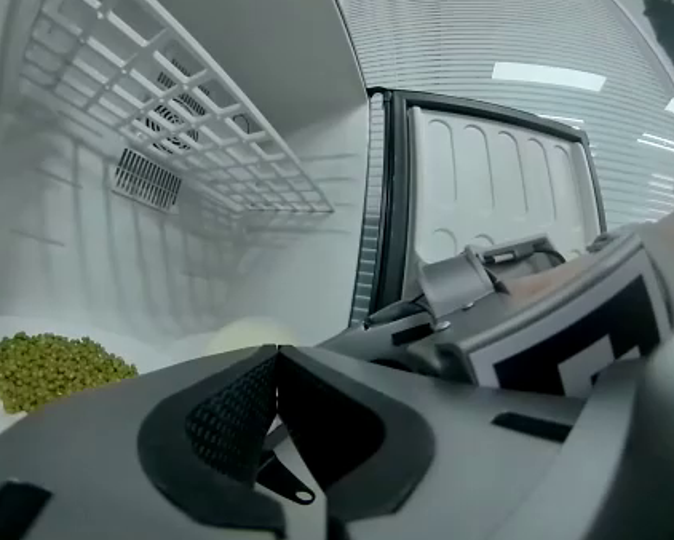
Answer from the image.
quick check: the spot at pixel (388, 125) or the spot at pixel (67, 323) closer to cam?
the spot at pixel (67, 323)
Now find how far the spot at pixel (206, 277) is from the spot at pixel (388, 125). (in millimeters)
363 millimetres
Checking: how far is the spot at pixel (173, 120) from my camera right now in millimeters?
206 millimetres
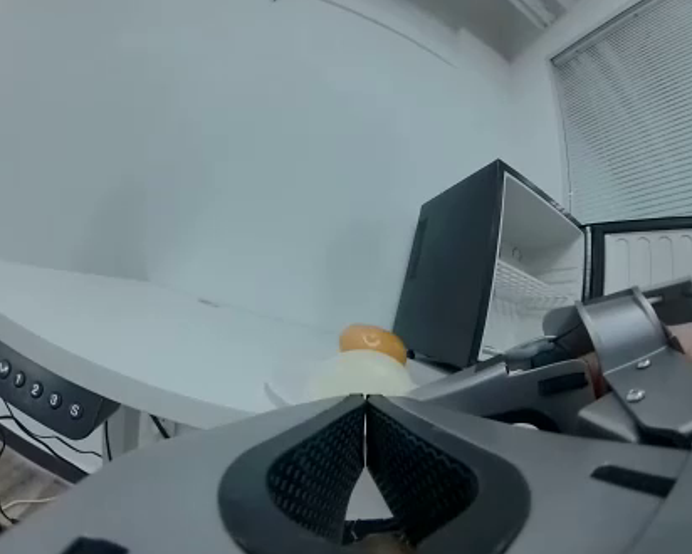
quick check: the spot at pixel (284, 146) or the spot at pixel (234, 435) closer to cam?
the spot at pixel (234, 435)
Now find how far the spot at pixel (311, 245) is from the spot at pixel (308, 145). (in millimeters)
343 millimetres
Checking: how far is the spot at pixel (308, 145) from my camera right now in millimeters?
773 millimetres
